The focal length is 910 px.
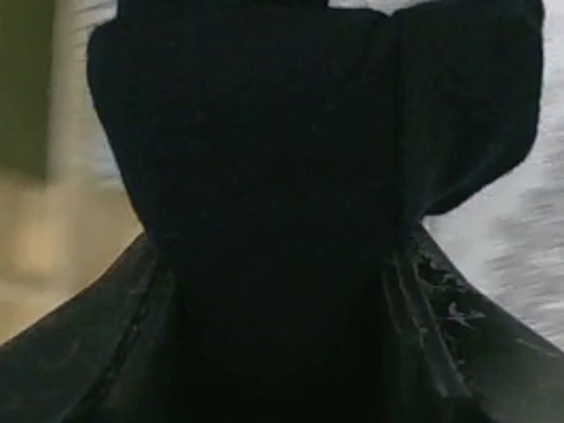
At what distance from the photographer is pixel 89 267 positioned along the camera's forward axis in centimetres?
34.9

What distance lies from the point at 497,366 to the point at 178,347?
0.113 ft

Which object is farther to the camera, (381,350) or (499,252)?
(499,252)

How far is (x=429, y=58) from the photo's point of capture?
11.1 cm

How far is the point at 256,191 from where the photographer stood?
114 millimetres

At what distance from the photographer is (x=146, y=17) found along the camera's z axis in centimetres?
11.2

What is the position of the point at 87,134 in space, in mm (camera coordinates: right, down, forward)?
(-70, -28, 330)

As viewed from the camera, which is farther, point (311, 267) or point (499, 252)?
point (499, 252)

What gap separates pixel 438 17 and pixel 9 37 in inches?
10.31

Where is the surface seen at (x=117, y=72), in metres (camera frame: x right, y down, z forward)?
(-0.020, -0.017, 0.111)

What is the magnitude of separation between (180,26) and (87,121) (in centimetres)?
22.8

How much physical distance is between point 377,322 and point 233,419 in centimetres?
2.4

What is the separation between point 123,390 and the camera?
3.00 inches

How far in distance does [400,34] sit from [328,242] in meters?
0.03

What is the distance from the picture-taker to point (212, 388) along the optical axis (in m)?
0.12

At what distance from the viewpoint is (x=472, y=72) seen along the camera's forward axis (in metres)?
0.12

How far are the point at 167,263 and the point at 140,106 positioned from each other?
0.02m

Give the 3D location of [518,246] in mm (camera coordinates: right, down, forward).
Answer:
(81, 11, 311)

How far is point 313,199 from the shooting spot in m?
0.11

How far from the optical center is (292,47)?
0.11m
